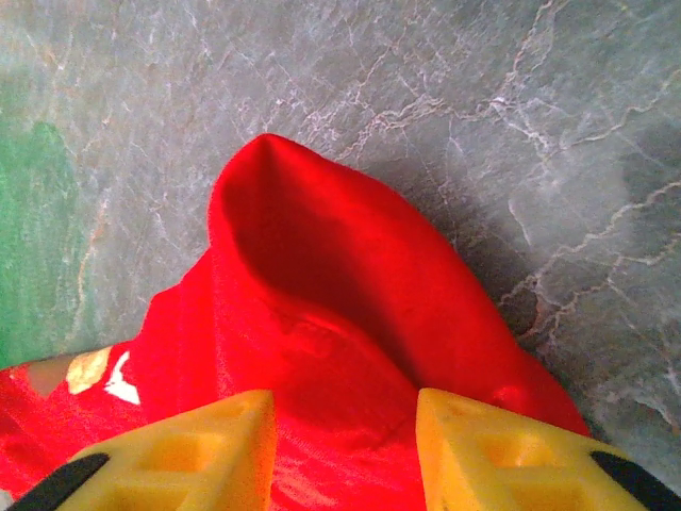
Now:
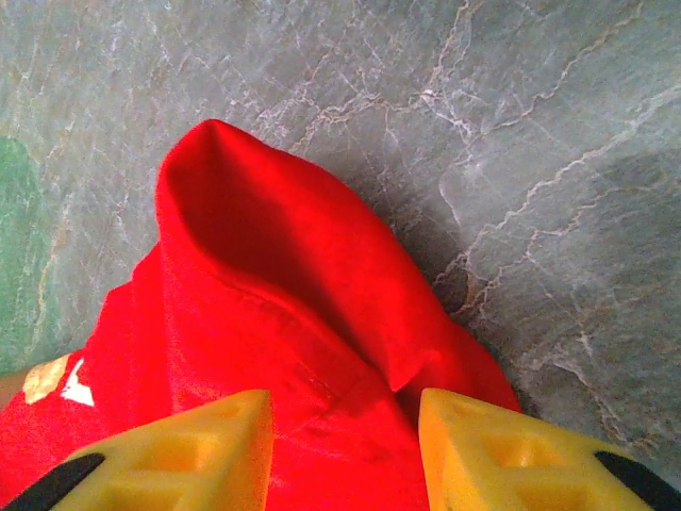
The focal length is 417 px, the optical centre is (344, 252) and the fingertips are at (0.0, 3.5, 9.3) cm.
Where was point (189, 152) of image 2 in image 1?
[245, 169]
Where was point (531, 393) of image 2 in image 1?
[605, 426]
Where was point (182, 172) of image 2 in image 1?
[237, 191]
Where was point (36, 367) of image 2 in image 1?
[79, 357]
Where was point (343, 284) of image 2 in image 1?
[406, 309]
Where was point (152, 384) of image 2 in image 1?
[200, 393]
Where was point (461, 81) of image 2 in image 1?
[539, 89]
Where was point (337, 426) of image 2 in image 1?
[392, 457]
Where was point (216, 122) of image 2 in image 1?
[271, 137]
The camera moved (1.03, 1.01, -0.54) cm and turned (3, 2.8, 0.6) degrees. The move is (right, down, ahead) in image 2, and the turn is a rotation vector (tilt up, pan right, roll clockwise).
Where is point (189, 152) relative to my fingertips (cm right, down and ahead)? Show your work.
Match in image 1: (245, 169)
Lens distortion: small
With the camera's turn undone = (245, 169) rotated by (-3, -2.8, -0.6) degrees = (223, 192)
Disparity in y = 192 - 152 = 40 px
Pixels from centre = 192 - 252 = -60 px
Depth = (focal length * move down - pixels from centre * move ahead) / disparity = (417 * 1.01 - (-60) * (-0.54)) / 40 = (421.17 - 32.4) / 40 = 388.77 / 40 = 9.7 cm
Right of the camera = (x - centre x) * depth / focal length = (189 - 344) * 9.7 / 417 = -3.6 cm
Down from the camera = (y - centre y) * depth / focal length = (152 - 252) * 9.7 / 417 = -2.3 cm
Offset = (right, down, depth) - fingertips = (-3.6, -2.3, 9.7) - (0.0, 3.5, 9.3) = (-3.6, -5.8, 0.4) cm
Would closing now pinch that exact spot? no
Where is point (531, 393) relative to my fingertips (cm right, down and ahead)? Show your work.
Match in image 1: (605, 426)
Lens distortion: small
With the camera's turn undone = (605, 426) rotated by (-3, -2.8, -0.6) degrees = (585, 444)
Disparity in x = 585 - 531 = 54 px
Pixels from centre = 585 - 344 = 241 px
Depth = (focal length * move right - pixels from centre * move ahead) / disparity = (417 * 1.03 - 241 * (-0.54)) / 54 = (429.51 - (-130.14)) / 54 = 559.65 / 54 = 10.4 cm
Right of the camera = (x - centre x) * depth / focal length = (531 - 344) * 10.4 / 417 = 4.7 cm
Down from the camera = (y - centre y) * depth / focal length = (393 - 252) * 10.4 / 417 = 3.5 cm
Offset = (right, down, depth) - fingertips = (4.7, 3.5, 10.4) - (0.0, 3.5, 9.3) = (4.7, 0.0, 1.1) cm
Would closing now pinch that exact spot? maybe
